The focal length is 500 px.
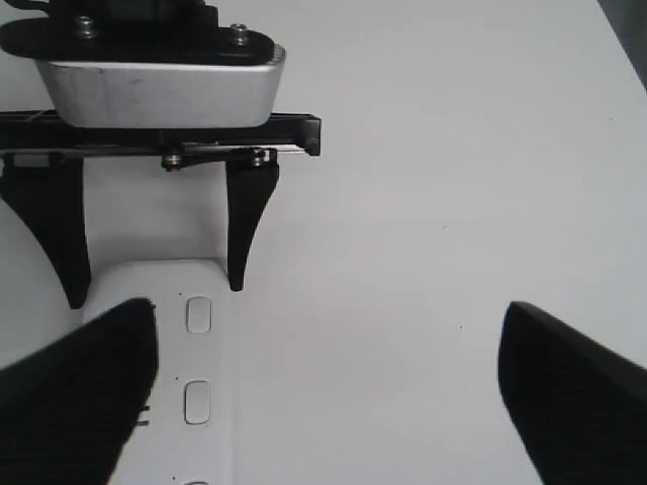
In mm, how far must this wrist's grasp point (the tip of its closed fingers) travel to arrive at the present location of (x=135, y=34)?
115

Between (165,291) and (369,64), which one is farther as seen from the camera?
(369,64)

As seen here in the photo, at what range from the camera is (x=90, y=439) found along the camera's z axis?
0.09 meters

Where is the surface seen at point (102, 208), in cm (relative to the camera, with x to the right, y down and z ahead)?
(-13.3, -0.8, 30.4)

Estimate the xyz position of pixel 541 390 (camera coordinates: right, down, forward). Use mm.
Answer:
(44, 34, 102)

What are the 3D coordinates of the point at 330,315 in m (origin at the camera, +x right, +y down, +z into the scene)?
(0.004, 0.056, 0.297)

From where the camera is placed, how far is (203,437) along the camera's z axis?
0.23 meters

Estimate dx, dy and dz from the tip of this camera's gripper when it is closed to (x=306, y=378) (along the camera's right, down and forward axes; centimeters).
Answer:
(-1.0, 5.4, 15.8)

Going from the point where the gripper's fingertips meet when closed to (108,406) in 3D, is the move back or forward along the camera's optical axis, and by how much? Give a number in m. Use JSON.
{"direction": "back", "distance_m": 0.022}

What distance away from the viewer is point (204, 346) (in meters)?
0.25

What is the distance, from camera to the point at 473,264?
0.33 metres

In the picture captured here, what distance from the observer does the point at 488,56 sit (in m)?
0.42

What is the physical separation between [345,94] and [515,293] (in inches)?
7.37

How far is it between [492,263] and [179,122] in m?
0.24

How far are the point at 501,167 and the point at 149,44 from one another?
28.8 cm

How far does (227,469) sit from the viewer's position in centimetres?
22.9

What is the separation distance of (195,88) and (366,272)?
0.611ft

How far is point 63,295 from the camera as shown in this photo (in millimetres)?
275

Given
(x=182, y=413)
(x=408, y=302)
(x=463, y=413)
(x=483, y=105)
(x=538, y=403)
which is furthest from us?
(x=483, y=105)

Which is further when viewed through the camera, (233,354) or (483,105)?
(483,105)

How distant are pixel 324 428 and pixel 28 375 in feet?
0.70

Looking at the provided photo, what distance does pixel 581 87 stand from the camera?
0.43 meters

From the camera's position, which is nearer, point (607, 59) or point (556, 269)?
point (556, 269)

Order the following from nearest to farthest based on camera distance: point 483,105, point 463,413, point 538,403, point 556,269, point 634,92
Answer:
point 538,403, point 463,413, point 556,269, point 483,105, point 634,92

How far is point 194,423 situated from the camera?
233 millimetres

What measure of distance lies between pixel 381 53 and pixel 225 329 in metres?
0.26

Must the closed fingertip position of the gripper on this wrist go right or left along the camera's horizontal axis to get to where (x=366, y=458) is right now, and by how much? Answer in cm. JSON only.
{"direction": "right", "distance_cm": 2.2}
